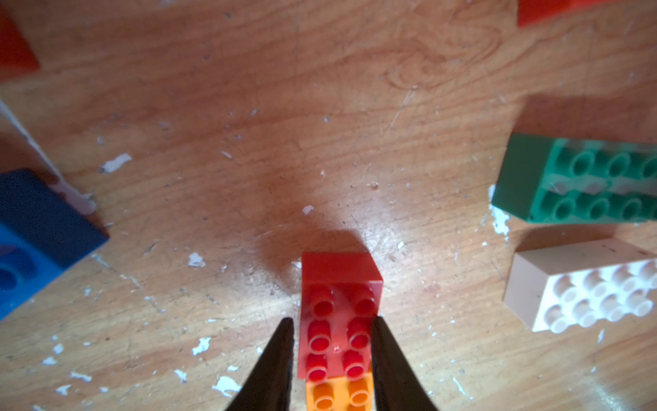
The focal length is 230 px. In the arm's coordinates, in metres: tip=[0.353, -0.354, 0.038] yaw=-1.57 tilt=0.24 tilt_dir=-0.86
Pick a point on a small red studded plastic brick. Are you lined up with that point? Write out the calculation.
Small red studded plastic brick: at (338, 313)
Going straight down, the gripper lands at: (331, 330)
Error right in the picture ≈ 0.003 m
Error up in the picture ≈ 0.011 m
Picture right, in the arm's axes = (cos(yaw), sin(yaw)) = (cos(-1.57), sin(-1.57)) = (0.001, -1.000)
Picture up, in the arm's axes = (-sin(yaw), cos(yaw)) = (1.000, 0.001)
Move = error right × picture right + error up × picture up = 0.003 × (0.001, -1.000) + 0.011 × (1.000, 0.001) = (0.011, -0.003) m
Target = tip + move = (0.353, -0.354) + (0.011, -0.003) = (0.364, -0.357) m
Length of the move = √(0.011² + (-0.003)²) = 0.011 m
Lined up (within 0.02 m)? 0.011 < 0.02, so yes
